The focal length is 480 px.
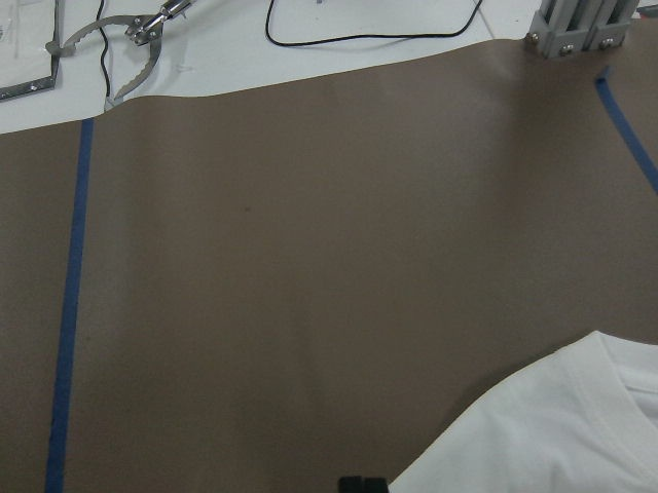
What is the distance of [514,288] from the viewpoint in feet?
0.965

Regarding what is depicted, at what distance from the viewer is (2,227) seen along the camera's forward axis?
0.345 metres

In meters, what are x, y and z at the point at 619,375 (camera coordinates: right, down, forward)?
(0.160, 0.070, 0.264)

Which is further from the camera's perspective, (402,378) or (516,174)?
(516,174)

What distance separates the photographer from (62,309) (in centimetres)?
31.0

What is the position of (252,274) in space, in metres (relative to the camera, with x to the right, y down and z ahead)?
(-0.050, 0.017, 0.312)

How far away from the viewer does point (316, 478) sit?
25.2cm

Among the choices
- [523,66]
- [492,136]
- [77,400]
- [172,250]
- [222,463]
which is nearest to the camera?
[222,463]

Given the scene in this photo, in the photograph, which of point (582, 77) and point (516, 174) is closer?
point (516, 174)

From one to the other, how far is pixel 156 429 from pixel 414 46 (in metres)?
0.486

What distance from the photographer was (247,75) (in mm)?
551

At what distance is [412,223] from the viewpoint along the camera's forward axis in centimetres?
32.1

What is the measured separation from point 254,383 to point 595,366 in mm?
193

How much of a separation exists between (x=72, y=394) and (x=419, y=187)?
257 millimetres

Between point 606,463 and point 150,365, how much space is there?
256mm

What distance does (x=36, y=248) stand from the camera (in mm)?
335

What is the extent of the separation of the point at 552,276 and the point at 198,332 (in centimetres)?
22.1

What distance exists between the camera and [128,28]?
600 millimetres

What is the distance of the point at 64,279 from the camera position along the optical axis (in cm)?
32.1

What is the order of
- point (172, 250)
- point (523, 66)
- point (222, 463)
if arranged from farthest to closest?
point (523, 66), point (172, 250), point (222, 463)

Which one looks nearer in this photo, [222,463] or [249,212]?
[222,463]

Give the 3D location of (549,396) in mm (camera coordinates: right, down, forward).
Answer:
(120, 81, 261)

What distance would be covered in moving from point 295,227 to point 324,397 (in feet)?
0.379
